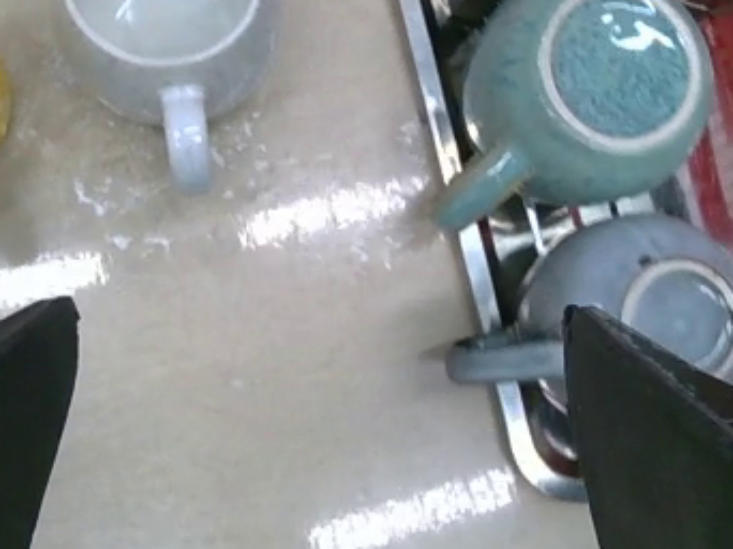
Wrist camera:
(1) After a horizontal flip (left swapped with right), which half of the image would the handle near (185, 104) be in, right or left?
a: left b: right
Solution: b
(2) From the camera's view, which side of the gripper is the handle not on, left or right?
a: right b: left
Solution: a
